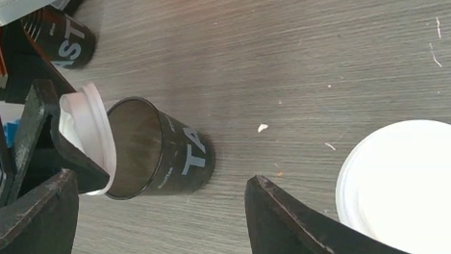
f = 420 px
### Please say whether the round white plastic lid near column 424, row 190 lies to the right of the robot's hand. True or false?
True

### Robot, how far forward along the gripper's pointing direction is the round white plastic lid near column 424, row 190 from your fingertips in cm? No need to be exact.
It's 5 centimetres.

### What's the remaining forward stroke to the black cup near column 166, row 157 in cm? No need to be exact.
Something like 12 centimetres.

